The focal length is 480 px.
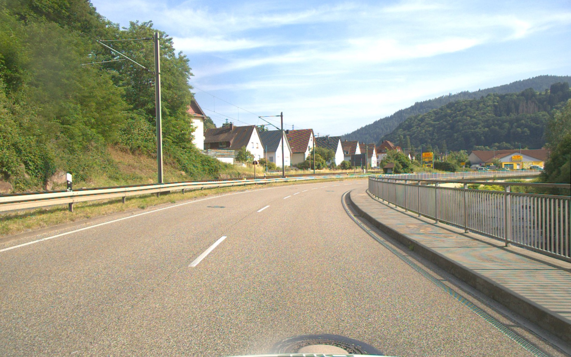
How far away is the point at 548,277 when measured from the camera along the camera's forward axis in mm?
6403

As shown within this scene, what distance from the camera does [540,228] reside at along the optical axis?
8130 millimetres

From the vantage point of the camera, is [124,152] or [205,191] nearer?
[205,191]

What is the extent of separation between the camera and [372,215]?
16675 mm

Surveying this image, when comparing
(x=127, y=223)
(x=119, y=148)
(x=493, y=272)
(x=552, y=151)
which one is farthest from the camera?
(x=552, y=151)

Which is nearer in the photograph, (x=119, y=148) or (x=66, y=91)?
(x=66, y=91)

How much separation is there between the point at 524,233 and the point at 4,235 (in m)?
10.2

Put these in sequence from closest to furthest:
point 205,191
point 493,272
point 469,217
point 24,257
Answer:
point 493,272 < point 24,257 < point 469,217 < point 205,191

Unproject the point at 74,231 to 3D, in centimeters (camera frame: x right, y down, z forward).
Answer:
(-534, 132, 1189)

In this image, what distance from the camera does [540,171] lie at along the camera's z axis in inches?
2511

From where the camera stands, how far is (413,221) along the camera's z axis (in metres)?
14.3

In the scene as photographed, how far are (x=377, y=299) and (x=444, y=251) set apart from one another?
3.18 m

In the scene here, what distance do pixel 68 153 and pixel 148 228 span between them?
68.2ft

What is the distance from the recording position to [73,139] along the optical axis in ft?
103

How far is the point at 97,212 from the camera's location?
14.8m

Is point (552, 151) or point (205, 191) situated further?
point (552, 151)

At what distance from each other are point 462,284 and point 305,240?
488 centimetres

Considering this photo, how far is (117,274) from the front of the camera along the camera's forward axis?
23.4 ft

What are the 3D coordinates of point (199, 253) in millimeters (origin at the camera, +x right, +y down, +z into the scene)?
(-1719, 1404, 9084)

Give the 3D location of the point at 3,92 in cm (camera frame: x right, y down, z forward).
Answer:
(-1545, -427, 2589)

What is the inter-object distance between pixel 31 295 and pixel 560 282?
6.63 m

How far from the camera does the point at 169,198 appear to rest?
22765 mm

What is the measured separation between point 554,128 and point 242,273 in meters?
79.0
